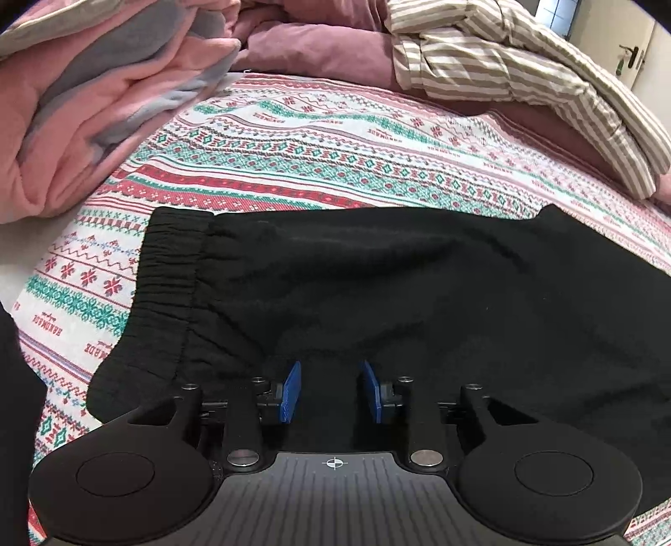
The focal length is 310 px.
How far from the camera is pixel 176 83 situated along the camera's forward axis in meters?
0.298

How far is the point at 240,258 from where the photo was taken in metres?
0.173

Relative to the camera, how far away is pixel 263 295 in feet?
0.554

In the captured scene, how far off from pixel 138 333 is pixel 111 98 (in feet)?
0.887

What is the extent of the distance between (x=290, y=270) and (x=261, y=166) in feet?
0.479

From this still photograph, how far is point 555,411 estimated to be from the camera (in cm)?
15.1

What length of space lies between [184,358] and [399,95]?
1.516 ft

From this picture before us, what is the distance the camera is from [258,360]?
0.516 feet

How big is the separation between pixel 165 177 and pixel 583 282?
0.393 metres

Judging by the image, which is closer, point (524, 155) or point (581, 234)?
point (581, 234)

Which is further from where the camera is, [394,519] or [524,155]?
[524,155]

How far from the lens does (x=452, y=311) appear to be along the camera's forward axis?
18.0cm

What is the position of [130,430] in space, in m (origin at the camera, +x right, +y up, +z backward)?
(-0.052, -0.036, -0.061)

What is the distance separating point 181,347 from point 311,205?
0.147 meters

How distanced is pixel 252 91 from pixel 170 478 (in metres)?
0.481

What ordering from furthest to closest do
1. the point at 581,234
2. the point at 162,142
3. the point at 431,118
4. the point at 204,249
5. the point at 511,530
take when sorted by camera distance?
the point at 431,118
the point at 162,142
the point at 581,234
the point at 204,249
the point at 511,530

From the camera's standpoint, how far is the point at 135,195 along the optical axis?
0.234 metres

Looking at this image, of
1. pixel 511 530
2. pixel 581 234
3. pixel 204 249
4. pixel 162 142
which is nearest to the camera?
pixel 511 530

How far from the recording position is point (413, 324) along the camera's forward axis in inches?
6.86

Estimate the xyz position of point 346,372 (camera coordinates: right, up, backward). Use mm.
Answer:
(6, -43, -159)

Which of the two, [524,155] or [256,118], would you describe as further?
[524,155]

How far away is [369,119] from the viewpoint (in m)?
0.326

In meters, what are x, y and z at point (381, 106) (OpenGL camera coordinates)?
(0.064, 0.256, -0.379)
